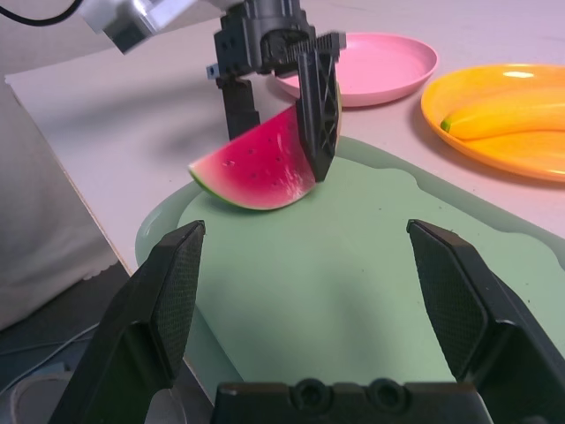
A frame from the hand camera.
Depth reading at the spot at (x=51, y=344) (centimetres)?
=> 112.5
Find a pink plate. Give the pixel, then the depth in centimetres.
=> (x=380, y=66), 43.9 centimetres
